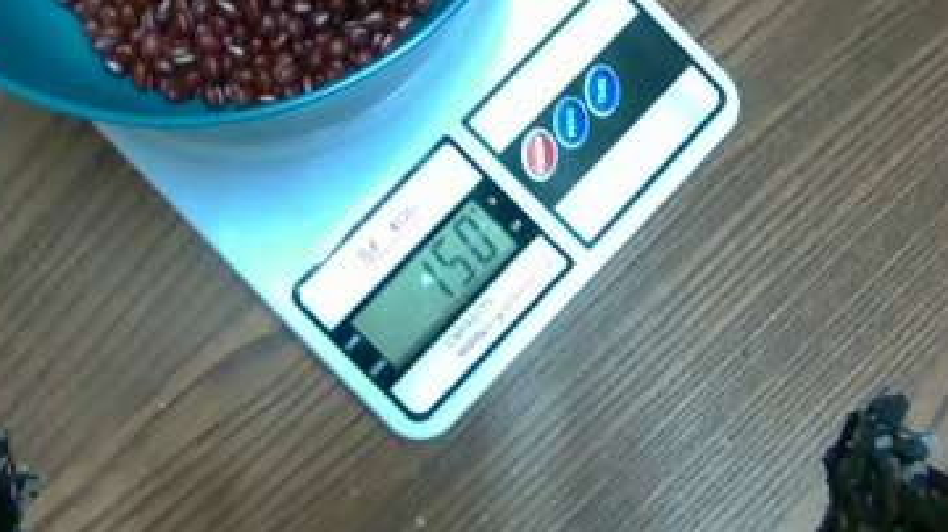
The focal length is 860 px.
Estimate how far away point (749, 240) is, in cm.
27.9
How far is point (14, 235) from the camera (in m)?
0.276
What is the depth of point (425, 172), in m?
0.260
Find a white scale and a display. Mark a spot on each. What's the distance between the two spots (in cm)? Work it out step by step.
White scale: pixel (414, 209), depth ≈ 25.8 cm
Display: pixel (467, 248), depth ≈ 25.9 cm
Difference in the image plane ≈ 2.0 cm
Depth difference = 25.9 - 25.8 = 0.1 cm
Straight-line distance = √(difference in the image plane² + depth difference²) = √(2.0² + 0.1²) = 2.0 cm
